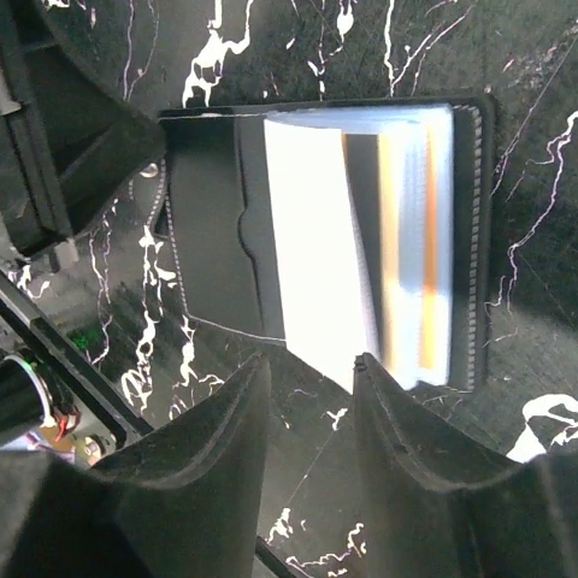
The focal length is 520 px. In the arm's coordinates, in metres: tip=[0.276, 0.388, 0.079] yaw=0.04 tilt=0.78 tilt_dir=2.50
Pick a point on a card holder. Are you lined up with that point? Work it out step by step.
Card holder: pixel (218, 175)
Where the gripper would land if it went straight down: (409, 292)
Offset right in the image ≈ -0.096 m
Offset up in the image ≈ 0.033 m
Image right, in the arm's axes = (cos(yaw), sin(yaw)) = (cos(0.04), sin(0.04)) = (0.999, 0.040)
Image up, in the arm's axes = (-sin(yaw), cos(yaw)) = (-0.040, 0.999)
Move = offset right * image right + offset up * image up = -0.096 * (0.999, 0.040) + 0.033 * (-0.040, 0.999) = (-0.097, 0.029) m
New position = tip + move = (0.276, 0.388) + (-0.097, 0.029) = (0.179, 0.417) m
Distance to move = sqrt((-0.097)^2 + 0.029^2) = 0.101 m
Lined up (within 0.02 m)? 0.101 >= 0.02, so no
